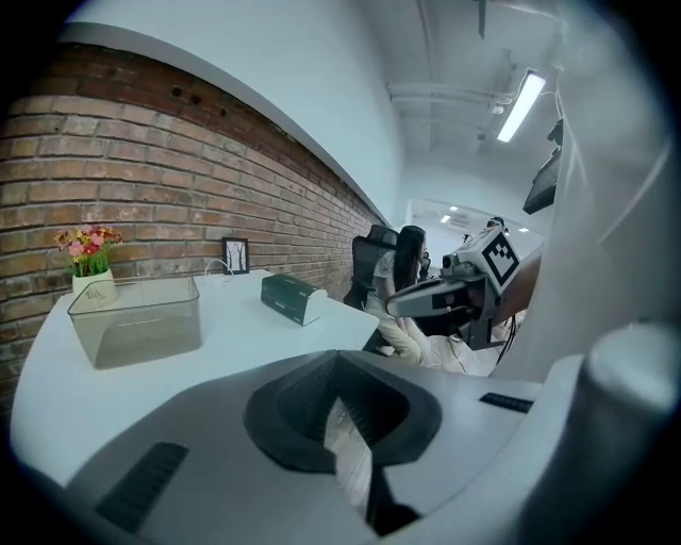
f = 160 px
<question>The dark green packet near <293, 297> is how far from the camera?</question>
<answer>Around 36.4 centimetres.</answer>
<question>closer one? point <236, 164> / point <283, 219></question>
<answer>Point <236, 164>.</answer>
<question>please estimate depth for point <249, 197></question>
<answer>Around 60.6 centimetres.</answer>
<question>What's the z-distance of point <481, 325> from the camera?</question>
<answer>Around 16.5 centimetres.</answer>
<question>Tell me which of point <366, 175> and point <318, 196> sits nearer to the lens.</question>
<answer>Point <318, 196>.</answer>
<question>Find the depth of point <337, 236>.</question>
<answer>Around 142.7 centimetres.</answer>
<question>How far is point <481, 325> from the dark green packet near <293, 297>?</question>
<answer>Around 35.5 centimetres.</answer>
